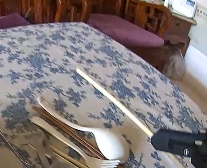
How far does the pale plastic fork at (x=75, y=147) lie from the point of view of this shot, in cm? 25.7 cm
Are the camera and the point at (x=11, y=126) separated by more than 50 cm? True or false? false
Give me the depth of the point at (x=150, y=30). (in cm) 142.9 cm
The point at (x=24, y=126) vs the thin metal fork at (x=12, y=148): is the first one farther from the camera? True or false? true
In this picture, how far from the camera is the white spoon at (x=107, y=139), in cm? 26.7 cm
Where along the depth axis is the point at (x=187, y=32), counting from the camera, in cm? 167.6 cm
